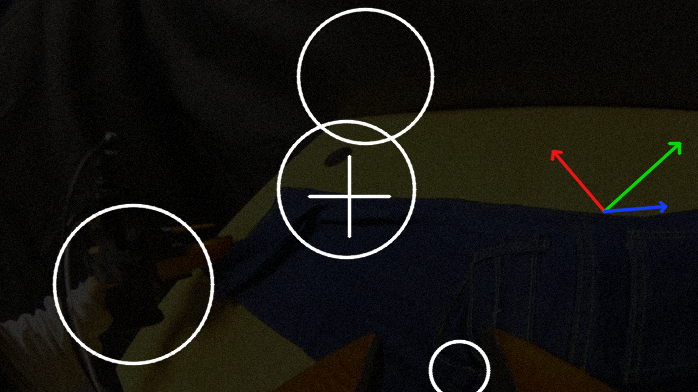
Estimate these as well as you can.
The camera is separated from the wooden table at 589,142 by 28.5 cm.
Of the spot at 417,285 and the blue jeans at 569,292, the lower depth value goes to the blue jeans at 569,292.
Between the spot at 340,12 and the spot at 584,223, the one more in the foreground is the spot at 584,223.
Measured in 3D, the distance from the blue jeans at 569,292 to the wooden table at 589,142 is 23.7 cm.
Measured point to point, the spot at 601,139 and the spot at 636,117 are 8.0 cm apart.
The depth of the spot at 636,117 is 27.3 cm.
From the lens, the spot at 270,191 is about 58.1 cm away.
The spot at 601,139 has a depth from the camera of 27.8 cm.
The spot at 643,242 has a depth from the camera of 14.3 cm.
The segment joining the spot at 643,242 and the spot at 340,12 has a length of 50.4 cm.
